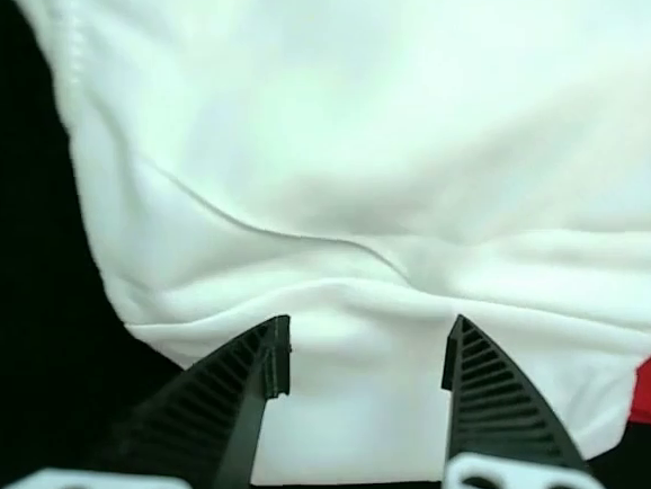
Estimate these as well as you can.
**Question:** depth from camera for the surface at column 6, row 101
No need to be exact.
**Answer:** 8 inches

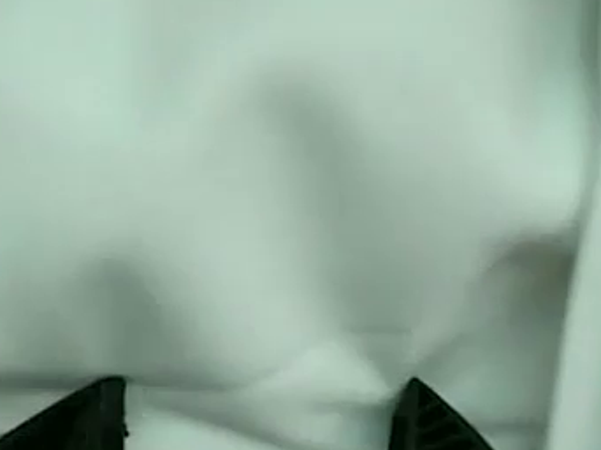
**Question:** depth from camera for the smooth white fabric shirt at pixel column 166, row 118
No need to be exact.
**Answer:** 5 inches

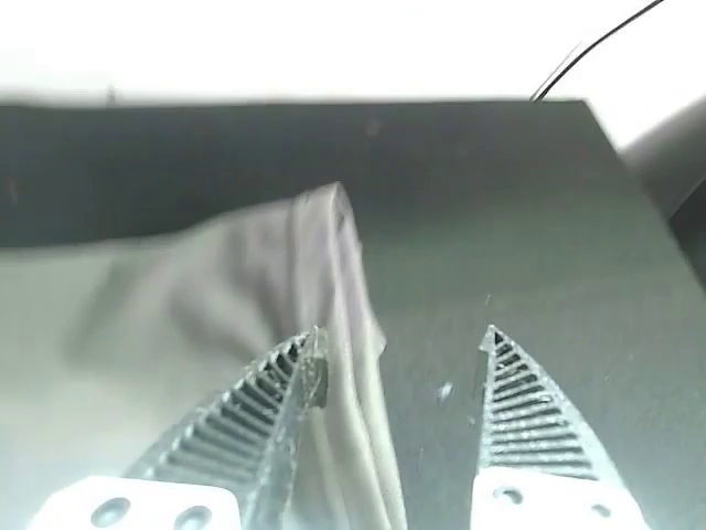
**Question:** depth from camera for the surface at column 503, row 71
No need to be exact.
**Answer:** 15 inches

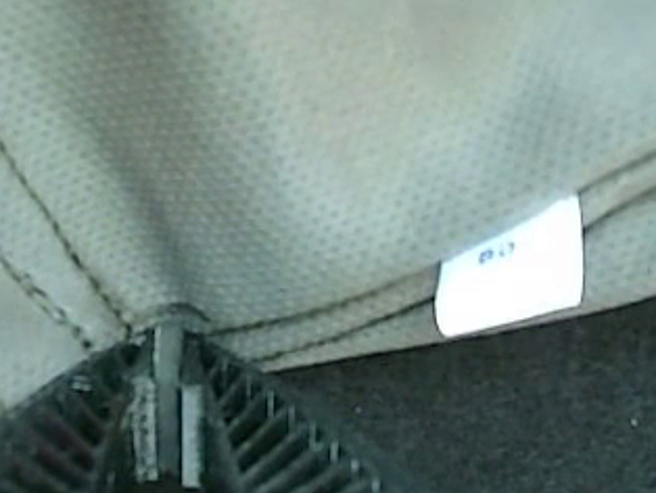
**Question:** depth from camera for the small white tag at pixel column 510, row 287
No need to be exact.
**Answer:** 6 inches

